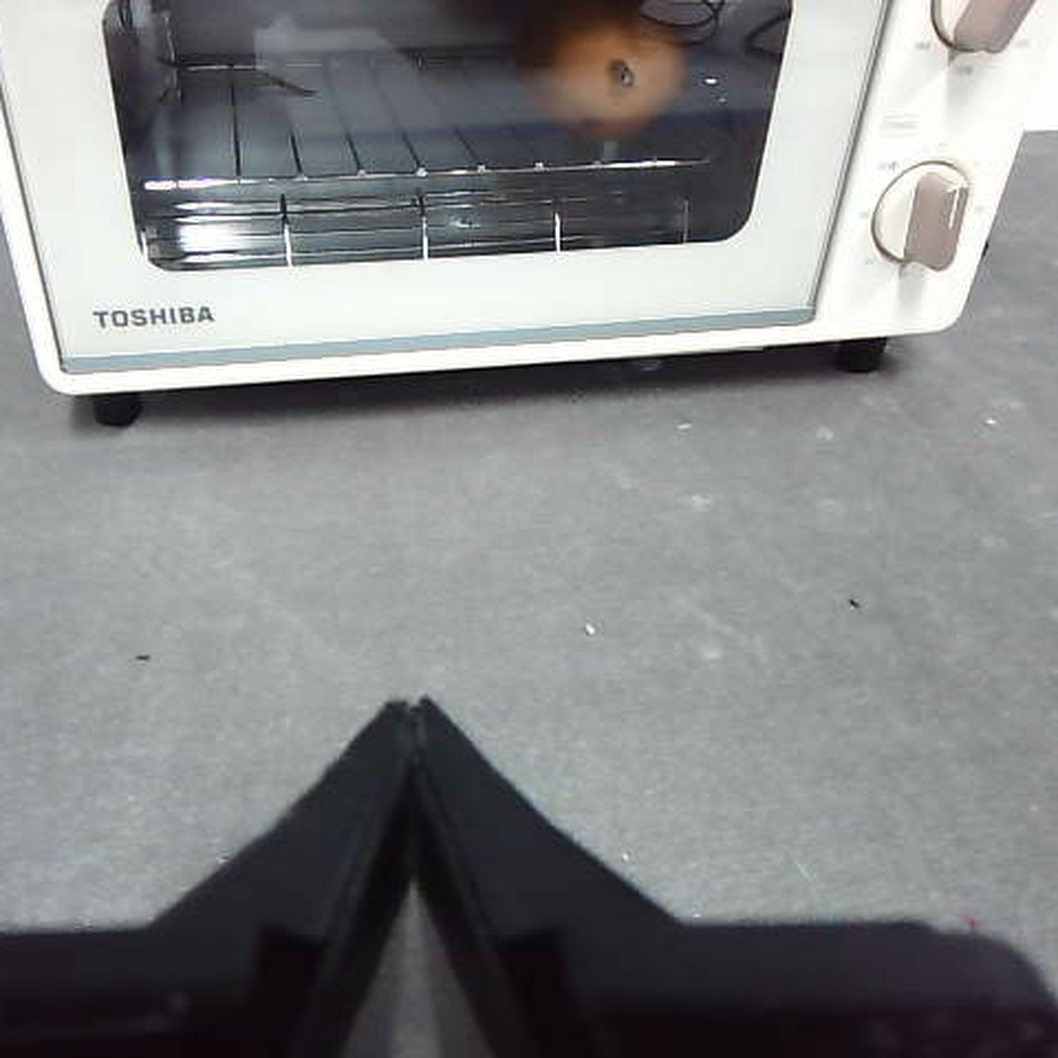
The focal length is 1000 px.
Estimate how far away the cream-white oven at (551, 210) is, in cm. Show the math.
Physical size ~ 35.3 cm
Edge pixels: (3, 210), (995, 210)
Apparent size = 995 - 3 = 992 px
Distance from the camera = focal length * physical size / apparent size = 1000 * 35.3 / 992 = 35.6 cm
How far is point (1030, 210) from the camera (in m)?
0.610
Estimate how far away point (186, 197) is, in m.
0.337
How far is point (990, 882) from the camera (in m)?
0.232
